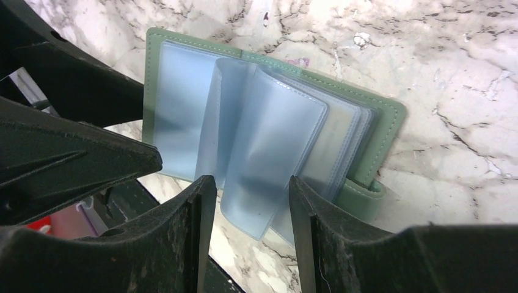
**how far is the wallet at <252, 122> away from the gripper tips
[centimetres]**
3.5 centimetres

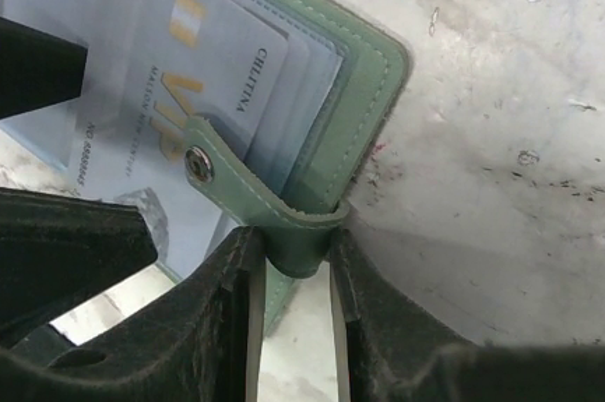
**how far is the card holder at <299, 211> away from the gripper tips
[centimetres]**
1.0 centimetres

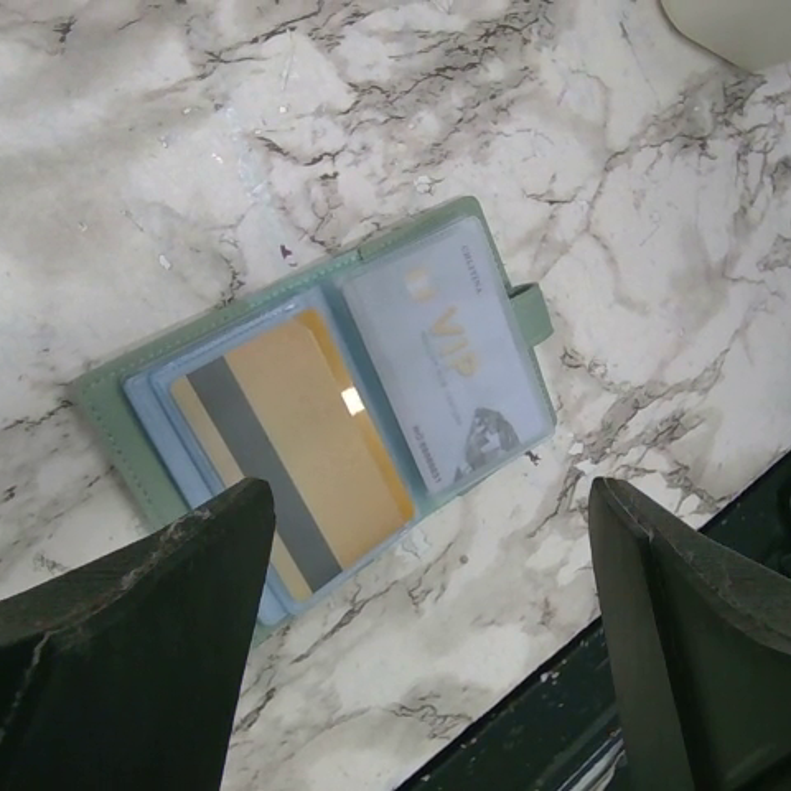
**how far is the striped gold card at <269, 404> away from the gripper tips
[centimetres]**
9.9 centimetres

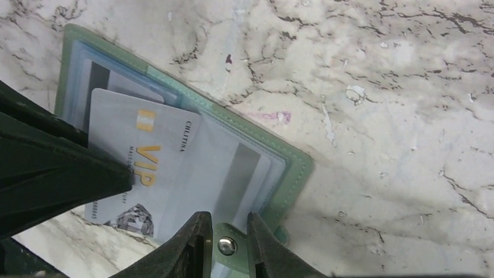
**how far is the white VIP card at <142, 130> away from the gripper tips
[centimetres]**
7.0 centimetres

